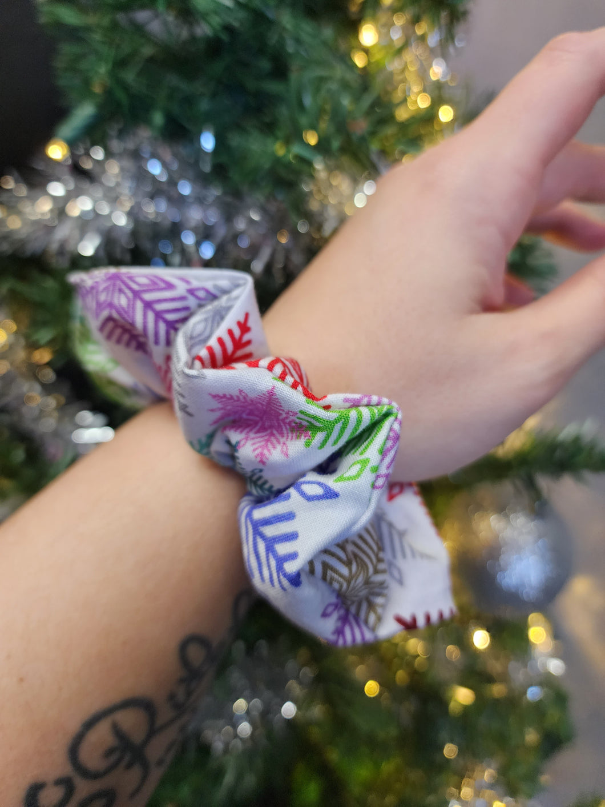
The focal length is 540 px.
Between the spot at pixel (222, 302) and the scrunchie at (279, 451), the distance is 4.0 cm.
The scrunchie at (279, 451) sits 12.4 cm from the camera.
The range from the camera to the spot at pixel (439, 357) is 15.9 cm.
